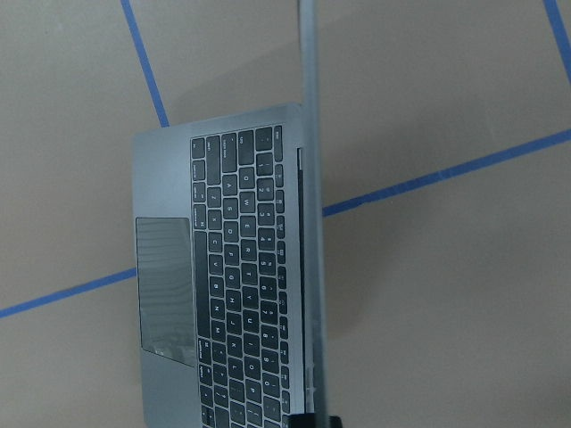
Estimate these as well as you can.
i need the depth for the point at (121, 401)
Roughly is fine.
0.50 metres
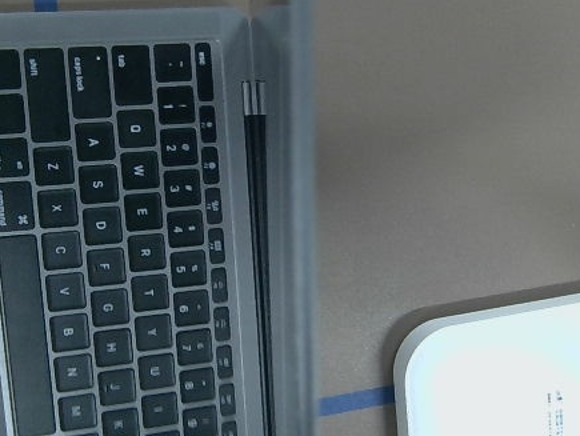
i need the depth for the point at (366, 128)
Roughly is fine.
0.32 metres
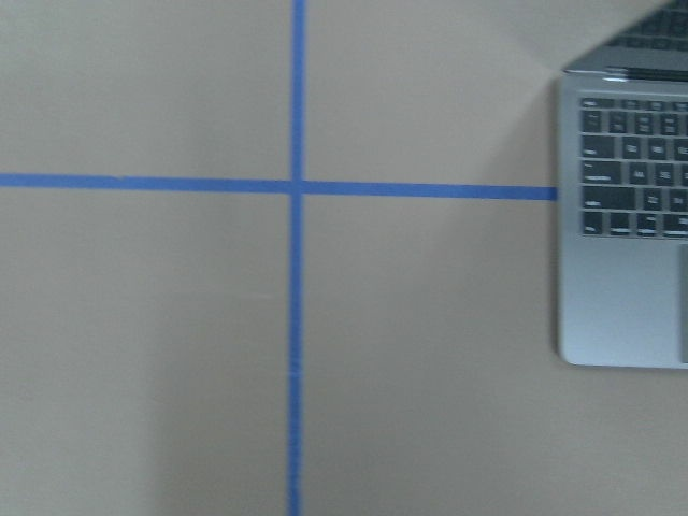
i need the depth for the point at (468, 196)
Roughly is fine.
0.37 metres
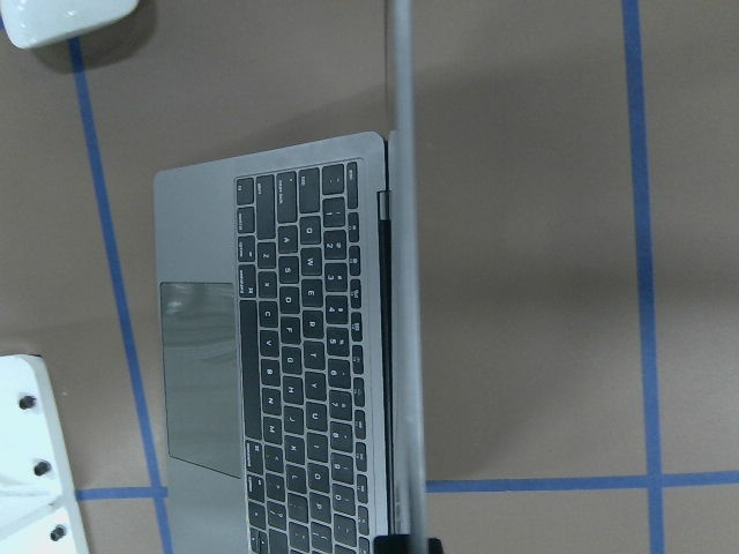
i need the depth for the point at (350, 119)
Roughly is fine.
0.38 metres
